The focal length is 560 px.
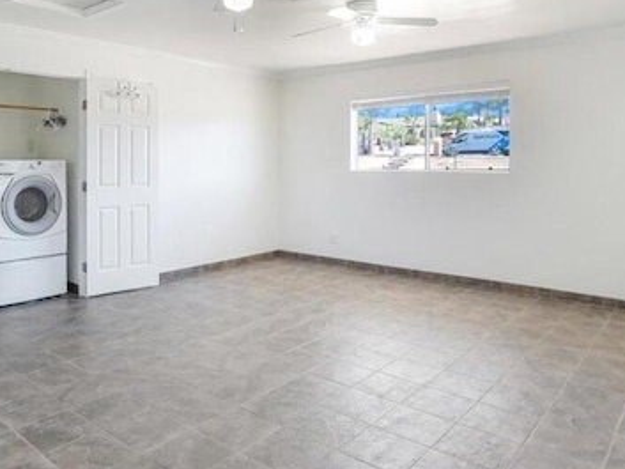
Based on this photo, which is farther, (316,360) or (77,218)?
(77,218)

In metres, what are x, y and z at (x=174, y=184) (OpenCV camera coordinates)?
(-1.60, -0.57, 6.26)

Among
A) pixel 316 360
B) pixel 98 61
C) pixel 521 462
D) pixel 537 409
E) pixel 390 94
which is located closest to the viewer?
pixel 521 462

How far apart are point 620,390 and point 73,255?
476cm

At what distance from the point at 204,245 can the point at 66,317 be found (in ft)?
7.55

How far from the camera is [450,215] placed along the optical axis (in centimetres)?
632

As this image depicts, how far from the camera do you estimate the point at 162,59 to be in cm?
593

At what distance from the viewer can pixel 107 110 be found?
208 inches

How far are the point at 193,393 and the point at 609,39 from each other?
4.72m

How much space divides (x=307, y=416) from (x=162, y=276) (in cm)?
367

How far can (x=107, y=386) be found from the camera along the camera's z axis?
3216 mm

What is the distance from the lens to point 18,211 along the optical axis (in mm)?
4978

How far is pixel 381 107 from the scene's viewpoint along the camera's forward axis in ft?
22.5

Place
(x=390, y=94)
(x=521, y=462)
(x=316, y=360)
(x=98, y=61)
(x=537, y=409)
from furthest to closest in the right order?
(x=390, y=94)
(x=98, y=61)
(x=316, y=360)
(x=537, y=409)
(x=521, y=462)

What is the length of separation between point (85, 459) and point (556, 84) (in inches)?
204

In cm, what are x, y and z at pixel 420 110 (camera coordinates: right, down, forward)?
(121, -143, 655)

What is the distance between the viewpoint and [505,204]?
19.6 feet

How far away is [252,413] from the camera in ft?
9.71

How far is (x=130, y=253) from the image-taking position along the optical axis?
563 centimetres

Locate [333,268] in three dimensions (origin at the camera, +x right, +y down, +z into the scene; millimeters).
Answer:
(241, 420, 7105)

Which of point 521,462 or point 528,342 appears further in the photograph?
point 528,342

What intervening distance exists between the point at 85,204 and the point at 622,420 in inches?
178

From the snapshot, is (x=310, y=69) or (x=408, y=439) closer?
(x=408, y=439)
